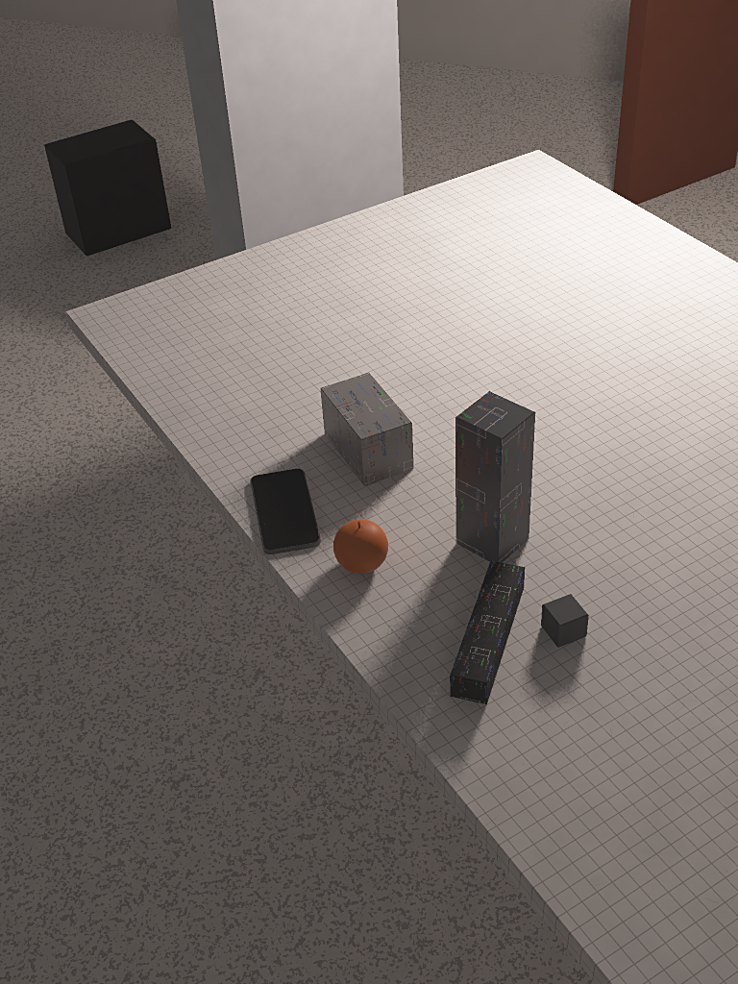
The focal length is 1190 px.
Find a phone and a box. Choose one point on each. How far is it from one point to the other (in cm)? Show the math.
Phone: at (284, 511), depth ~ 157.4 cm
Box: at (493, 477), depth ~ 140.1 cm
Offset across the image ~ 26.1 cm
Depth offset = 157.4 - 140.1 = 17.3 cm
Distance = sqrt(offset across the image**2 + depth offset**2) = sqrt(26.1**2 + 17.3**2) = 31.3 cm
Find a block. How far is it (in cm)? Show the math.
Position in the image: (564, 620)
Edge pixels: (556, 599), (572, 641)
Apparent size = sqrt((572 - 556)**2 + (641 - 599)**2) = 45 px
Actual size ~ 5.2 cm
Depth = focal length * actual size / apparent size = 1190 * 5.2 / 45 = 137.5 cm
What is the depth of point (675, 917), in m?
1.127
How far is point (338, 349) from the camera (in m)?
1.866
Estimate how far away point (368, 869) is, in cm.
188.3
